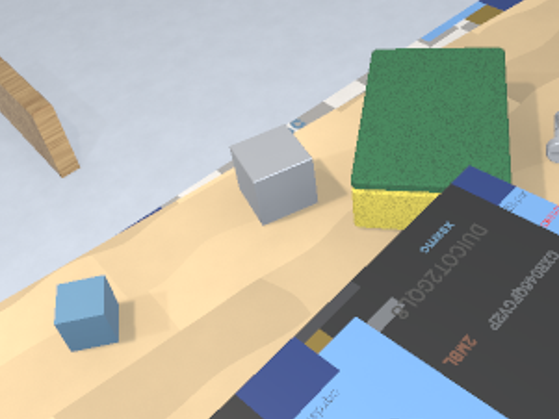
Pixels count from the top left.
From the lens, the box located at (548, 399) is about 8 in away.
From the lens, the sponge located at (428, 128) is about 14 in away.
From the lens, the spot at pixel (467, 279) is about 10 in away.
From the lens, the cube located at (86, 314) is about 12 in away.
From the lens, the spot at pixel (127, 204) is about 61 in away.
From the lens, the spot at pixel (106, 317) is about 12 in away.
